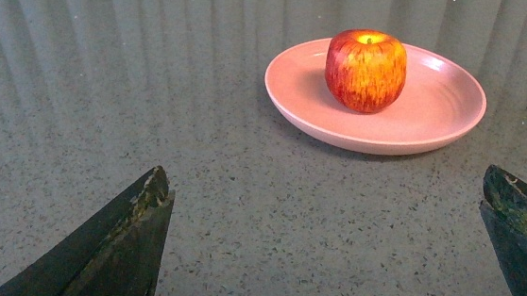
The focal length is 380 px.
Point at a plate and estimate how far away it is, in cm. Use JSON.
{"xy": [441, 103], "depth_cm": 34.8}
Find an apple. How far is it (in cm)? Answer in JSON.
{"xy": [365, 63], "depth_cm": 30.0}
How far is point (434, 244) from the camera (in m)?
0.222
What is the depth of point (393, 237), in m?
0.227
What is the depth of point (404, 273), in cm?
20.5
